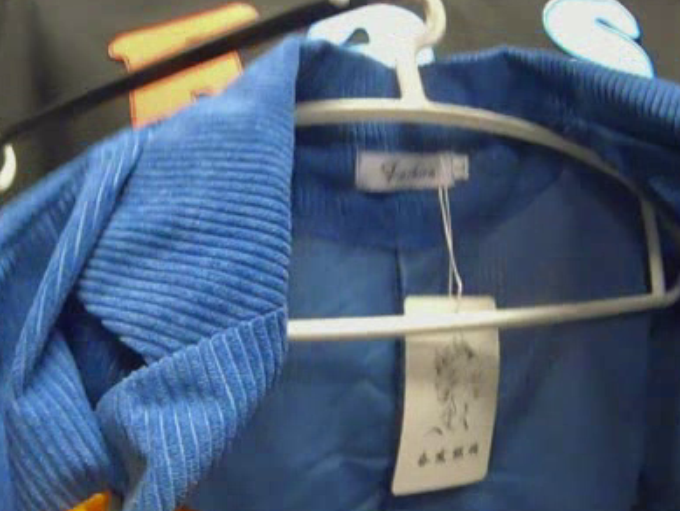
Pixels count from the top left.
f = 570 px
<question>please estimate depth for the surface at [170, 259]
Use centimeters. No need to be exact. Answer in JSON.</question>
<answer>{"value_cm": 14}</answer>
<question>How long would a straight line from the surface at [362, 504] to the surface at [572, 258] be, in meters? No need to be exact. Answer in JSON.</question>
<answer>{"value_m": 0.14}</answer>
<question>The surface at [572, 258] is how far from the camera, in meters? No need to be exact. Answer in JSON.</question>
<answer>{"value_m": 0.24}</answer>
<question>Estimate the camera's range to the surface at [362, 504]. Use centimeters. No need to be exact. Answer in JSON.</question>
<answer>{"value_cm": 21}</answer>
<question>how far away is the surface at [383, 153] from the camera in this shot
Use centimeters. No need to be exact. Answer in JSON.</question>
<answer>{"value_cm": 22}</answer>
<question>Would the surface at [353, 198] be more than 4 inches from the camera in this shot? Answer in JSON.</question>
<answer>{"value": true}</answer>
